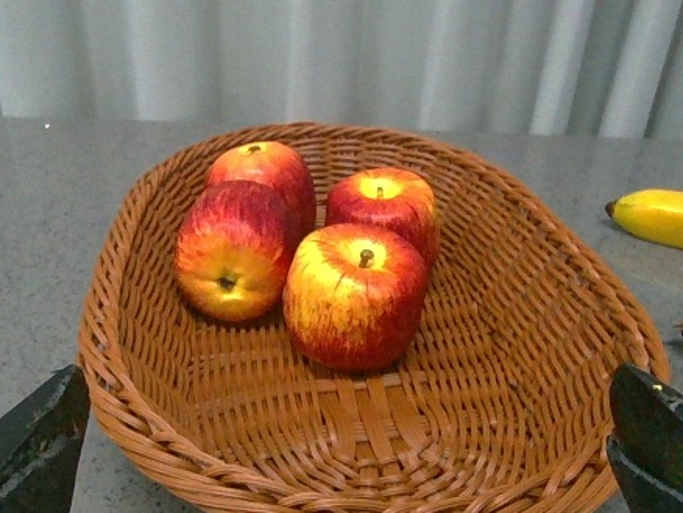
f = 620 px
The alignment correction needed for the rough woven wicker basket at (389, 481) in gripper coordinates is 3cm right and 14cm down.
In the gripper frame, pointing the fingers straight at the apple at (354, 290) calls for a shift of 2cm right and 9cm down.
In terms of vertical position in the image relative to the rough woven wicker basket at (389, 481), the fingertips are further up.
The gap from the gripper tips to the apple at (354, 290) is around 18cm.
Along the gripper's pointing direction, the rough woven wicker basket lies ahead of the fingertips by 9cm.
